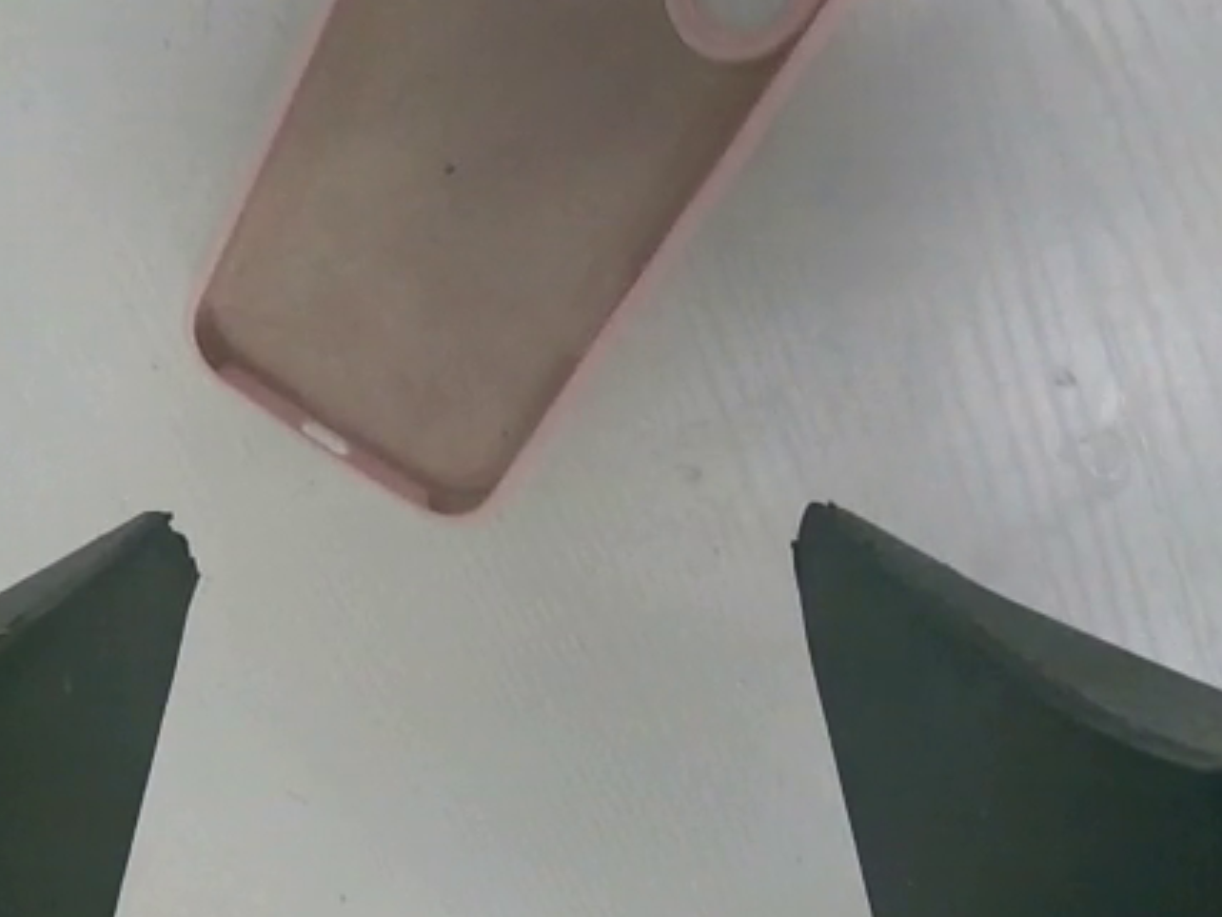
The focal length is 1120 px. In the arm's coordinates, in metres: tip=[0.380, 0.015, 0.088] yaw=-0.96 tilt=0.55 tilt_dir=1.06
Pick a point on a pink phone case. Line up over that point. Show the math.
Pink phone case: pixel (518, 107)
Going straight down, the gripper lands at: (592, 352)
Error right in the picture ~ -0.016 m
Error up in the picture ~ 0.045 m
Picture right, in the arm's axes = (cos(yaw), sin(yaw)) = (cos(-0.96), sin(-0.96)) = (0.574, -0.819)
Picture up, in the arm's axes = (-sin(yaw), cos(yaw)) = (0.819, 0.574)
Move = error right * picture right + error up * picture up = -0.016 * (0.574, -0.819) + 0.045 * (0.819, 0.574) = (0.028, 0.039) m
New position = tip + move = (0.380, 0.015) + (0.028, 0.039) = (0.408, 0.054) m
Distance to move = sqrt(0.028**2 + 0.039**2) = 0.048 m
Lined up to begin with (within 0.02 m)? 0.048 >= 0.02, so no
